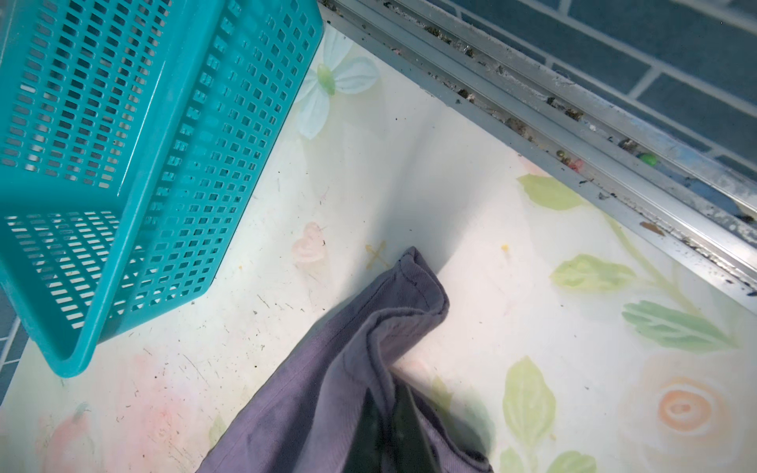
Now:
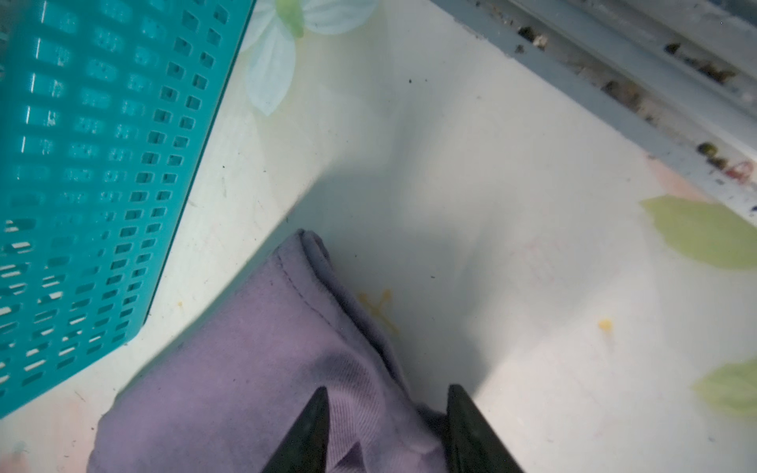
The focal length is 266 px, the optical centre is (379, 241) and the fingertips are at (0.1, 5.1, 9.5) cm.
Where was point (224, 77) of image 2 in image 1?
[283, 118]
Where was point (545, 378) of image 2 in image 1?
[475, 284]
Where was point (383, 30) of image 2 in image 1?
[381, 92]
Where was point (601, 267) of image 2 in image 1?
[500, 215]
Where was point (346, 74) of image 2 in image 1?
[360, 116]
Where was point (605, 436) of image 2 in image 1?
[509, 313]
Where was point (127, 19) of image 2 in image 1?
[235, 79]
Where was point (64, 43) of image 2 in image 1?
[205, 91]
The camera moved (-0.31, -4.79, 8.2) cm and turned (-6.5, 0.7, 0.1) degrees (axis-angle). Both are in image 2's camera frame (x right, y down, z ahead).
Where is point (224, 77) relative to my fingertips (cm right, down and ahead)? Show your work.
Same point in image 1: (283, 118)
Lens distortion: small
Without the rotation = (283, 118) rotated by (6.5, -0.7, -0.1) degrees = (273, 79)
Parallax in x = 273 - 224 = 49 px
Pixels from centre = 273 - 379 = -106 px
Depth = (focal length * move right - pixels from centre * move ahead) / parallax = (266 * (-0.31) - (-106) * 8.2) / 49 = (-82.46 - (-869.2)) / 49 = 786.74 / 49 = 16.1 cm
Right of the camera ~ -9.5 cm
Down from the camera ~ -9.4 cm
From the fingertips = (right, down, depth) - fingertips = (-9.5, -9.4, 16.1) - (0.1, 5.1, 9.5) = (-9.6, -14.5, 6.6) cm
Would closing now pinch that exact spot? no
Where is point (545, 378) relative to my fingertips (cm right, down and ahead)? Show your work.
Same point in image 1: (475, 284)
Lens distortion: small
Without the rotation = (475, 284) rotated by (6.5, -0.7, -0.1) degrees = (470, 253)
Parallax in y = 253 - 378 = -125 px
Pixels from centre = 253 - 241 = 12 px
Depth = (focal length * move down - pixels from centre * move ahead) / parallax = (266 * (-4.79) - 12 * 8.2) / (-125) = (-1274.14 - 98.4) / (-125) = -1372.54 / (-125) = 11.0 cm
Right of the camera ~ 6.9 cm
Down from the camera ~ 5.3 cm
From the fingertips = (right, down, depth) - fingertips = (6.9, 5.3, 11.0) - (0.1, 5.1, 9.5) = (6.8, 0.2, 1.5) cm
Would closing now pinch that exact spot? no
